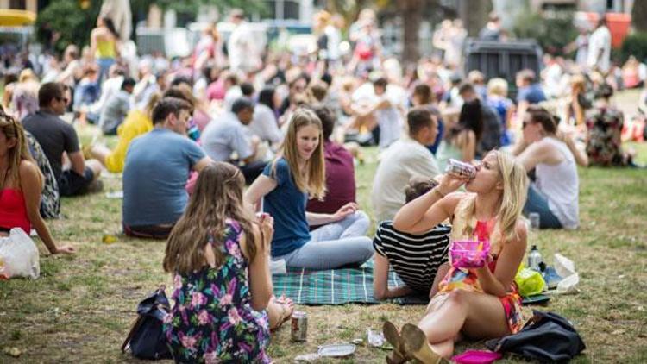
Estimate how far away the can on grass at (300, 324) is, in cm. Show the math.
Edge pixels: (299, 311), (299, 341)
Actual size ≈ 17.5 cm
Apparent size = 341 - 311 = 30 px
Focal length ≈ 1620 px
Distance = focal length · actual size / apparent size = 1620 · 17.5 / 30 = 945.0 cm
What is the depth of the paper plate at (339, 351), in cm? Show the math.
Edge pixels: (317, 350), (355, 350)
Actual size ≈ 21.0 cm
Apparent size = 355 - 317 = 38 px
Distance = focal length · actual size / apparent size = 1620 · 21.0 / 38 = 895.3 cm
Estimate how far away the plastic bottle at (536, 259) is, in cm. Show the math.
Edge pixels: (535, 244), (535, 270)
Actual size ≈ 19.1 cm
Apparent size = 270 - 244 = 26 px
Distance = focal length · actual size / apparent size = 1620 · 19.1 / 26 = 1190.1 cm
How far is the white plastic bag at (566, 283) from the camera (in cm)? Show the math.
Edge pixels: (555, 290), (579, 280)
Actual size ≈ 18.4 cm
Apparent size = √((579 - 555)² + (290 - 280)²) = 26 px
Distance = focal length · actual size / apparent size = 1620 · 18.4 / 26 = 1146.5 cm
